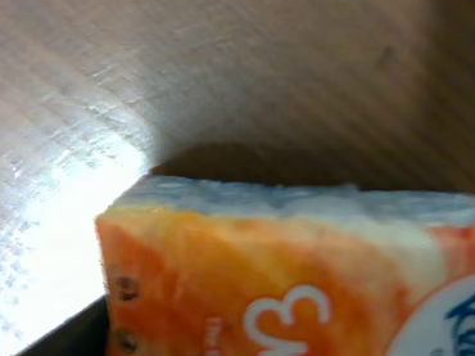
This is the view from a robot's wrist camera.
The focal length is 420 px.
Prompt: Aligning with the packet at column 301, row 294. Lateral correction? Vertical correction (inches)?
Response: 0.1 in right and 1.1 in up.

